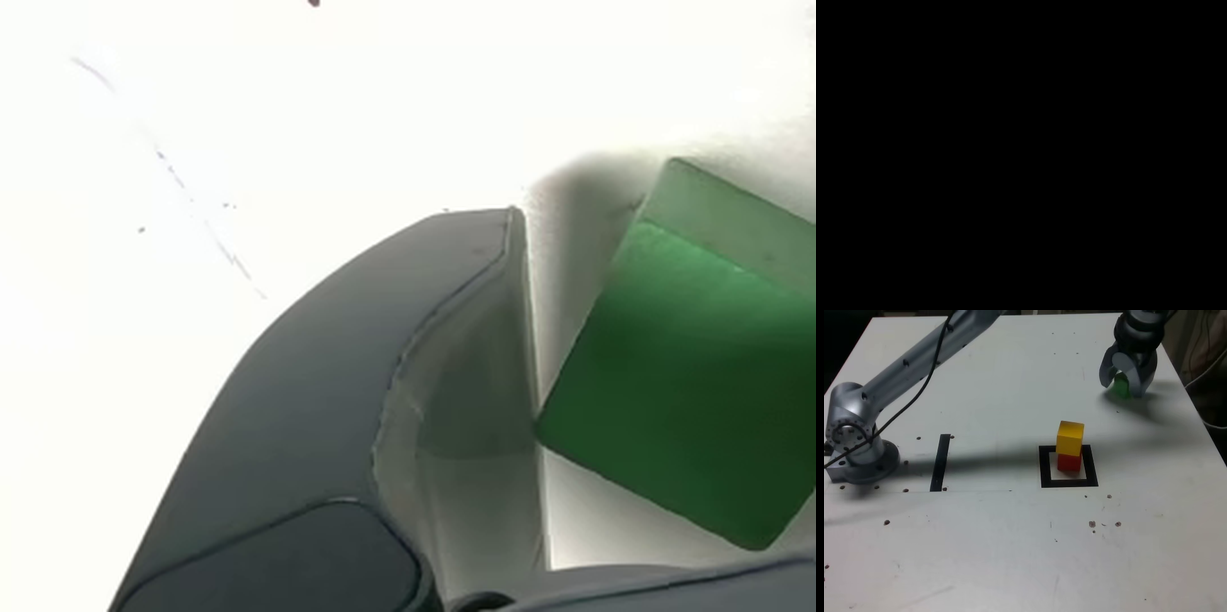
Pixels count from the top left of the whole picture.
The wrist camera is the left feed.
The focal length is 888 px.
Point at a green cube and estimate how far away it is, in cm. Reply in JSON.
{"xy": [715, 357], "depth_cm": 11.8}
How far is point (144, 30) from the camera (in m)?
0.172
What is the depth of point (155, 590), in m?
0.071
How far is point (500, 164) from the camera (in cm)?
16.1
